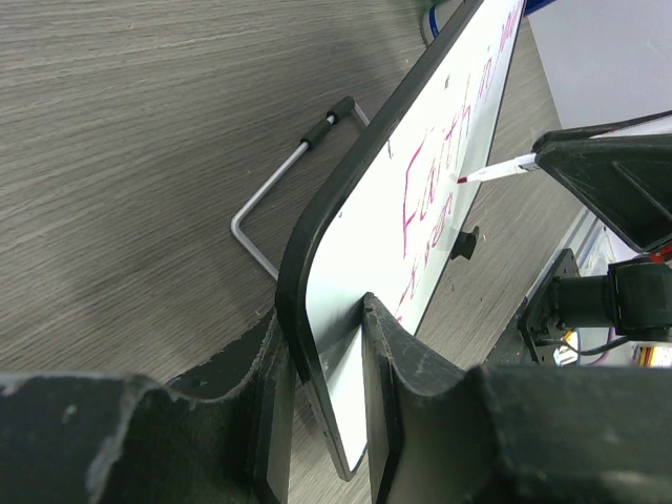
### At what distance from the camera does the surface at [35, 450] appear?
0.030 m

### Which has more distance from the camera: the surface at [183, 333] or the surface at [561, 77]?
the surface at [561, 77]

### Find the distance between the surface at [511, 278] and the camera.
0.467 m

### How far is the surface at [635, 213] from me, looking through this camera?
0.227 m

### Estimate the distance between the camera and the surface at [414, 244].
0.197 m

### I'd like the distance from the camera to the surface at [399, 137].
0.126 m

